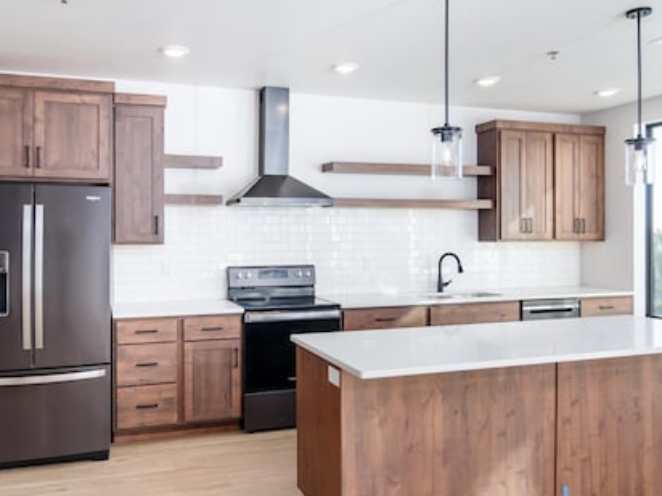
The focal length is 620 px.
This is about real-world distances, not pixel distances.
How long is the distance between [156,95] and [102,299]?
65.0 inches

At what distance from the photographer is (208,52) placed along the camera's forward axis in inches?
159

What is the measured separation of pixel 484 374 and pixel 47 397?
105 inches

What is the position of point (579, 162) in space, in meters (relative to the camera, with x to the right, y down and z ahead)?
(2.33, -0.80, 5.99)

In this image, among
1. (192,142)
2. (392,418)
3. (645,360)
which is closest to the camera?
(392,418)

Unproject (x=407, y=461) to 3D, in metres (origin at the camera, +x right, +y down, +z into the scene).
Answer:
(0.33, 0.94, 2.72)

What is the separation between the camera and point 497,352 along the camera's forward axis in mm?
2753

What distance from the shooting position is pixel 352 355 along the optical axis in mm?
2614

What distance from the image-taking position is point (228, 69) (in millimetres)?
4478

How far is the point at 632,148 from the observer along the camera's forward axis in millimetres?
3172

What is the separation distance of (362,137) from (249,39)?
6.23 ft

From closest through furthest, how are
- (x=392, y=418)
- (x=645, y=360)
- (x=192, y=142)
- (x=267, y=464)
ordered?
(x=392, y=418) < (x=645, y=360) < (x=267, y=464) < (x=192, y=142)

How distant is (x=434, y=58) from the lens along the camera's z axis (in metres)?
4.26

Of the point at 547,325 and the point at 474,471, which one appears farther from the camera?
the point at 547,325

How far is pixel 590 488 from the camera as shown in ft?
10.2

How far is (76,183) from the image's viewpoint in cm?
417

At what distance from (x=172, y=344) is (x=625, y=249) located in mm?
4206

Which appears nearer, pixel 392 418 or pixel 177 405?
pixel 392 418

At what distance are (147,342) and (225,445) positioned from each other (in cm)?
90

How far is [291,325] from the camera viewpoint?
4.55m

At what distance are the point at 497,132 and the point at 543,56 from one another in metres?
1.38

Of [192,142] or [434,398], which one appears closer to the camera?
[434,398]

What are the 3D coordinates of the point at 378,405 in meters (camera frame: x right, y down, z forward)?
(0.20, 0.68, 2.67)
